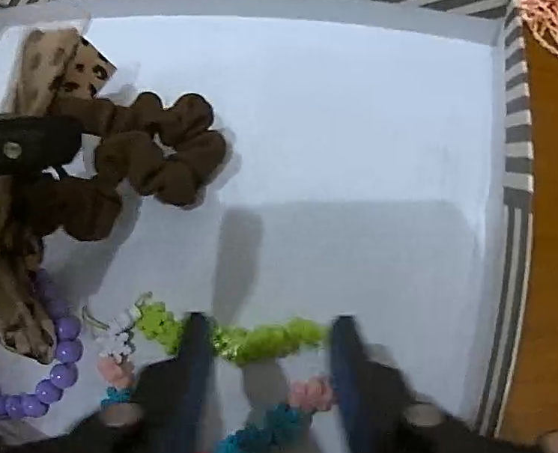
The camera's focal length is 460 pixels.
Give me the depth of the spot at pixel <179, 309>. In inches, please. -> 6.3
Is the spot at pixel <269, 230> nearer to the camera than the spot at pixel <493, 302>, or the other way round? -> spot at pixel <493, 302>
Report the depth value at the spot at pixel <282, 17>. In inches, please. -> 8.3
